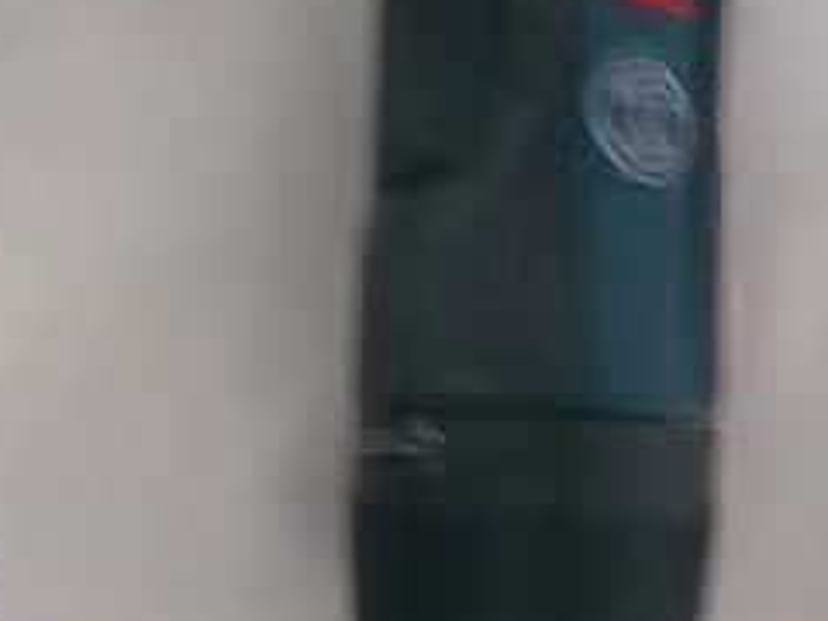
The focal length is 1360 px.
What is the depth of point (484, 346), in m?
0.135
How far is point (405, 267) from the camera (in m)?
0.139
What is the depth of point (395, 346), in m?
0.141
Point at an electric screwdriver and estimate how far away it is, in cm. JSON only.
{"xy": [536, 363], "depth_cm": 13.4}
